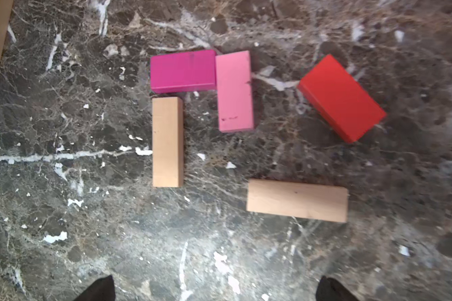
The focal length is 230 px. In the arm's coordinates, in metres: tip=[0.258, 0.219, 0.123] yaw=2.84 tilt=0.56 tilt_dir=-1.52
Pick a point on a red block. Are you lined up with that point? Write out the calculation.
Red block: pixel (341, 98)
Where the gripper would land: (240, 226)
Gap right in the image: about 0.079 m
Gap up in the image: about 0.098 m
Image right, in the arm's axes = (cos(yaw), sin(yaw)) = (cos(2.84), sin(2.84)) = (-0.955, 0.297)
Image up, in the arm's axes = (-sin(yaw), cos(yaw)) = (-0.297, -0.955)
Move = gap right * image right + gap up * image up = 0.079 * (-0.955, 0.297) + 0.098 * (-0.297, -0.955) = (-0.105, -0.070) m
New position = tip + move = (0.258, 0.219) + (-0.105, -0.070) = (0.153, 0.149) m
Distance to move = sqrt((-0.105)^2 + (-0.070)^2) = 0.126 m
Lined up (within 0.02 m)? 0.126 >= 0.02, so no
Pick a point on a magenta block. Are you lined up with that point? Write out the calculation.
Magenta block: pixel (182, 70)
Where the gripper would land: (240, 226)
Gap right in the image: about -0.049 m
Gap up in the image: about 0.128 m
Image right, in the arm's axes = (cos(yaw), sin(yaw)) = (cos(2.84), sin(2.84)) = (-0.955, 0.297)
Image up, in the arm's axes = (-sin(yaw), cos(yaw)) = (-0.297, -0.955)
Move = gap right * image right + gap up * image up = -0.049 * (-0.955, 0.297) + 0.128 * (-0.297, -0.955) = (0.009, -0.137) m
New position = tip + move = (0.258, 0.219) + (0.009, -0.137) = (0.267, 0.082) m
Distance to move = sqrt(0.009^2 + (-0.137)^2) = 0.137 m
Lined up (within 0.02 m)? 0.137 >= 0.02, so no
